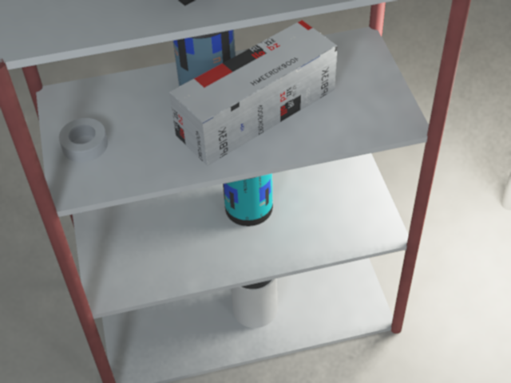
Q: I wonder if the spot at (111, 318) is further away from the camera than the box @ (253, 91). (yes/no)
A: yes
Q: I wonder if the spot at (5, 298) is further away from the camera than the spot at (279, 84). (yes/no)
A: yes
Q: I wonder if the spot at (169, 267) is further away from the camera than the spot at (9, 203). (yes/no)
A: no
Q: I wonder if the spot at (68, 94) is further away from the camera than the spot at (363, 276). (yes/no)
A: no
